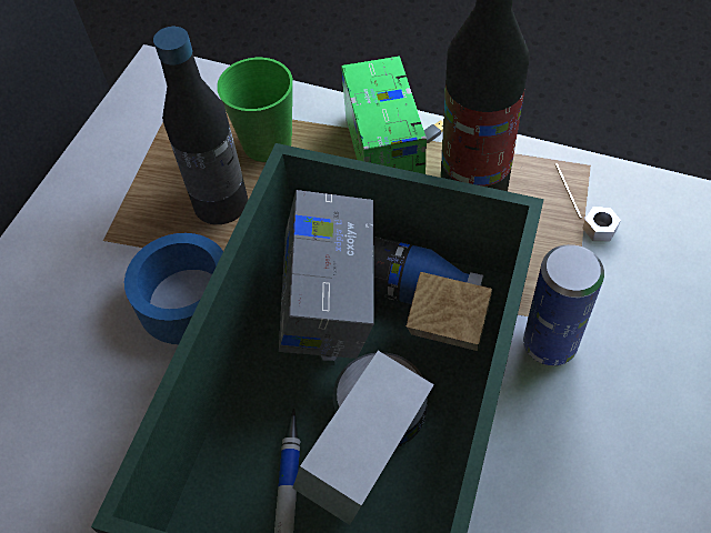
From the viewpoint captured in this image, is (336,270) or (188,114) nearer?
(336,270)

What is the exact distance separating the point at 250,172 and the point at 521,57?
1.127 ft

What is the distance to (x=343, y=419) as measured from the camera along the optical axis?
2.129ft

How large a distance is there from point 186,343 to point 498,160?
0.361 m

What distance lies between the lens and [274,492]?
0.724 m

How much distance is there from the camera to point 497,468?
0.728 metres

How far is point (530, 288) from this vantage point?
32.65 inches

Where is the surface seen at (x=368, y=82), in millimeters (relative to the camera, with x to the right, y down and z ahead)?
(14, -199, 890)

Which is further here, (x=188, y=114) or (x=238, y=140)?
(x=238, y=140)

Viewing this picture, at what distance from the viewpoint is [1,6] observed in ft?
3.096

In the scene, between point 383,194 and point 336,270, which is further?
point 383,194

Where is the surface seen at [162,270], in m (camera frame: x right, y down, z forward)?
(-0.196, 0.004, 0.847)

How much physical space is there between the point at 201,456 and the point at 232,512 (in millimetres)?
60

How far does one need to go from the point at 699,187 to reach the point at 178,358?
589mm

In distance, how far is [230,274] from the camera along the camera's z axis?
0.724m

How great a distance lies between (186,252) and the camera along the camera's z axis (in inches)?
32.96

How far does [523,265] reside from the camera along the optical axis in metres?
0.702

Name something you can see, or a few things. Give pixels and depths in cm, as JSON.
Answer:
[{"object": "block", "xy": [449, 311], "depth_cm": 71.5}, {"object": "bottle", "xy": [199, 133], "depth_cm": 77.8}, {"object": "nut", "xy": [604, 218], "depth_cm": 86.4}, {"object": "box", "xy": [328, 275], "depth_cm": 69.1}]
